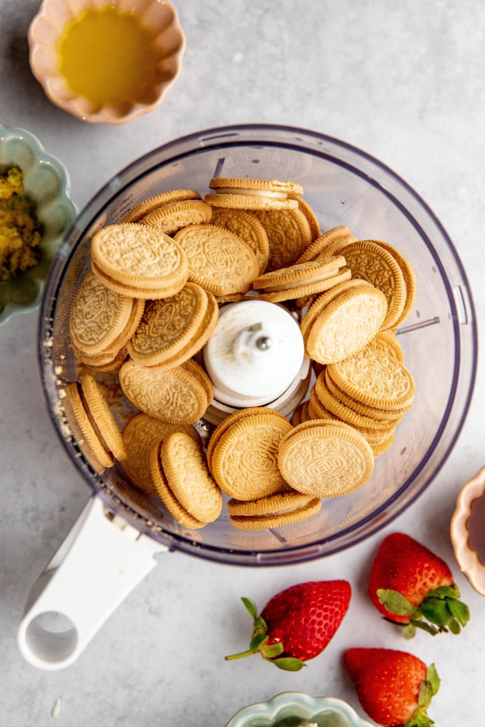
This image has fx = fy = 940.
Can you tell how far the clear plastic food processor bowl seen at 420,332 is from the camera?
about 45.8 centimetres
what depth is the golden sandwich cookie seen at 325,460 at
about 41.1 centimetres
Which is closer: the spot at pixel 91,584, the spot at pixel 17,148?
the spot at pixel 91,584
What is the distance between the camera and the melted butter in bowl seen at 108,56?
about 49.0 centimetres
